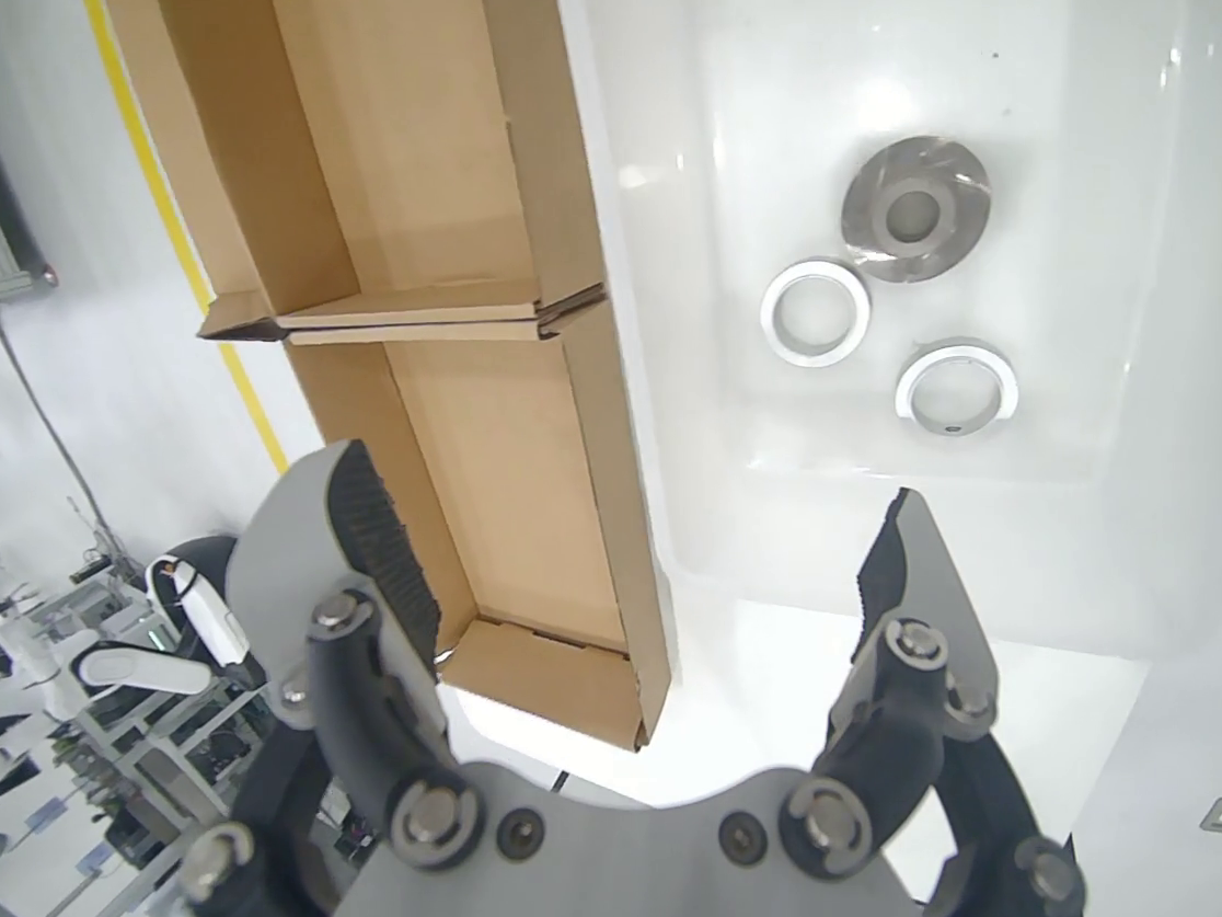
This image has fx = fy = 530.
Q1. If someone blew on the metal flanged bushing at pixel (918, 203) from the side facing the middle of the photo, which way would it drift in the image, left or right?
A1. right

Q2. If you scatter-plot the objects' pixel coordinates on matplotlib's default y-up axes without inverting them, which of the round metal flange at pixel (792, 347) or the metal flanged bushing is plotted lower?
A2. the metal flanged bushing

Q3. Scanning the photo bottom row first and moving up, which gets encountered later, the metal flanged bushing or the round metal flange?
A3. the metal flanged bushing

Q4. Would you be wrong to say the metal flanged bushing is in neither the centre nor the left of the picture?
A4. no

